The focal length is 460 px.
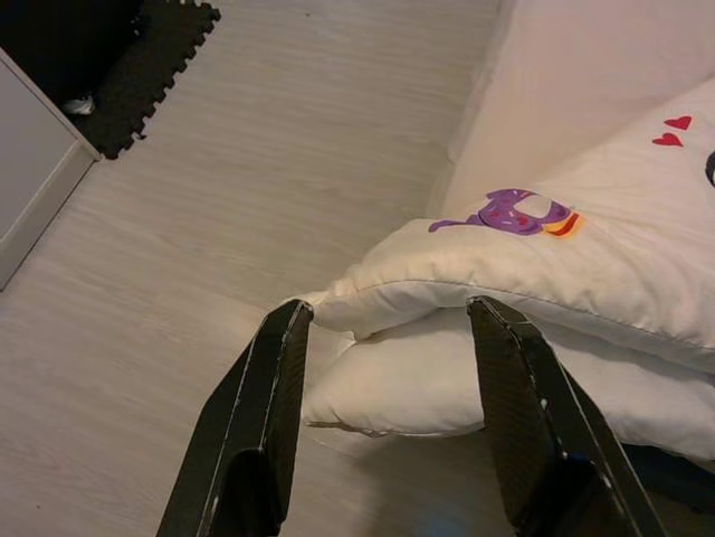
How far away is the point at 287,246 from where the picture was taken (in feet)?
3.179

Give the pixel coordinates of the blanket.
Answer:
[492, 291]

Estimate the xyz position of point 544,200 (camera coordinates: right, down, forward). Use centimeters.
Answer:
(14.1, -5.4, 35.1)

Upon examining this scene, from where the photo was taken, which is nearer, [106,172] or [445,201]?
[445,201]

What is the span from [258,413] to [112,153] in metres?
1.260

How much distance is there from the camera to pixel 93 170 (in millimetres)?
1127

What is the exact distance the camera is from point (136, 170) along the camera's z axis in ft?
3.647

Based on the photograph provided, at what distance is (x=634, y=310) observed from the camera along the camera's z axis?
28.9 centimetres

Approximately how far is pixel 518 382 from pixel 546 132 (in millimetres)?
519

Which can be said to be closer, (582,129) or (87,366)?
(582,129)

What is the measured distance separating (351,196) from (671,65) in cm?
60.9

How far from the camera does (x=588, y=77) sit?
55.9 cm

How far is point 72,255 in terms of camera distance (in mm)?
1024

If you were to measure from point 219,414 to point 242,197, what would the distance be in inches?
39.91

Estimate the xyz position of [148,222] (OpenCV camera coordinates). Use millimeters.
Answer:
(-484, -110, 1039)

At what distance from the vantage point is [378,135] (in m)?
1.074

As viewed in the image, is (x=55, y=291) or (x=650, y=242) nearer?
(x=650, y=242)

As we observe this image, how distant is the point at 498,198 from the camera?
387 millimetres
